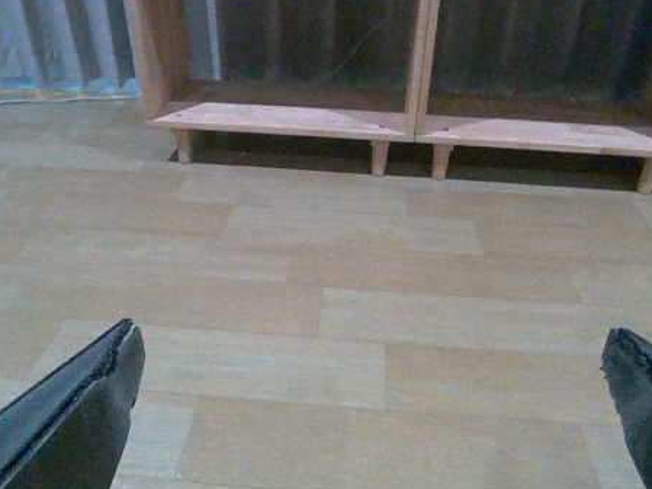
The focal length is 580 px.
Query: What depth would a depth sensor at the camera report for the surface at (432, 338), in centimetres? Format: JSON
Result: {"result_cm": 86.9}
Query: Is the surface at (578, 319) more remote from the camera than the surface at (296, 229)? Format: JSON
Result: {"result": false}
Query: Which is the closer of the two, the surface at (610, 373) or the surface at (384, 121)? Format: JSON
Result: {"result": "surface at (610, 373)"}
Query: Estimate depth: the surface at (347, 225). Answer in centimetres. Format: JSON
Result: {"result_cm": 112.2}
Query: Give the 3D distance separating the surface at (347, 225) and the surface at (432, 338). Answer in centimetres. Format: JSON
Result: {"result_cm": 32.9}
